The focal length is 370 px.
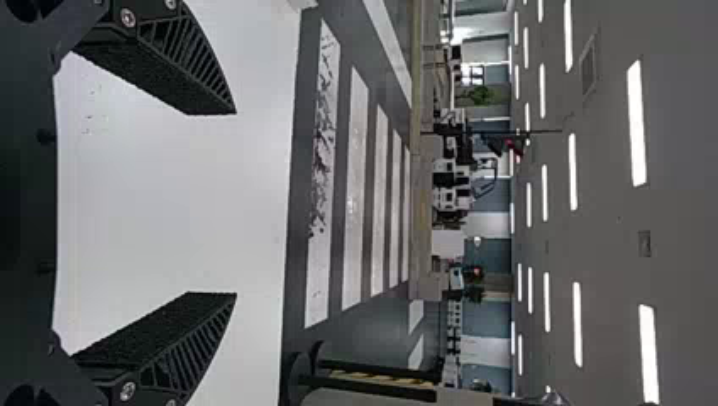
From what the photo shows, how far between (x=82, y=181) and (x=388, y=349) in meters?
5.101

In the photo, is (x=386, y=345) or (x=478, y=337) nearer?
(x=386, y=345)

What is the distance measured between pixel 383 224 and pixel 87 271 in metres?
4.357

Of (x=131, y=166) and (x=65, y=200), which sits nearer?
(x=65, y=200)

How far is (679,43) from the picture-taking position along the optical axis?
2.996 m

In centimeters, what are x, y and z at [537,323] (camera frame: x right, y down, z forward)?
(420.3, 298.8, 889.7)

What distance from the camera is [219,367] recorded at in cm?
50.6

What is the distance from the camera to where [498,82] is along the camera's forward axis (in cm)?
1384.1

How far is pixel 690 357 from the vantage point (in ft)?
9.174

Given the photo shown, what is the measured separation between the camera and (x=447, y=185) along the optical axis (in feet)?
30.655

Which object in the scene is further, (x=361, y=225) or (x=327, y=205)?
(x=361, y=225)

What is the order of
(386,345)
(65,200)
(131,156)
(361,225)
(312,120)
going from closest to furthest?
(65,200)
(131,156)
(312,120)
(361,225)
(386,345)

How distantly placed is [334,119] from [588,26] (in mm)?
4586

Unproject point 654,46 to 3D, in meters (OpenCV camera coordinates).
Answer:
(2.700, -1.448, 3.399)

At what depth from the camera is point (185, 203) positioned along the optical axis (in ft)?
1.472

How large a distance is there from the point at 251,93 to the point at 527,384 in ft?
38.285

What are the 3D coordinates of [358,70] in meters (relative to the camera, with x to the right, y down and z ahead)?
(-0.065, -1.289, 3.600)

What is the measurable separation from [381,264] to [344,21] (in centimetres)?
277.5

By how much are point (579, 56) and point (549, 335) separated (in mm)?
5417

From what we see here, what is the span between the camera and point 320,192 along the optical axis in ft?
9.019

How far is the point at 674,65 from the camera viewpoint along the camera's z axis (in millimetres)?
3047

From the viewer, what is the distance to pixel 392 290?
5.112 meters

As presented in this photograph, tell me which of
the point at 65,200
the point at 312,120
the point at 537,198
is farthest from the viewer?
the point at 537,198
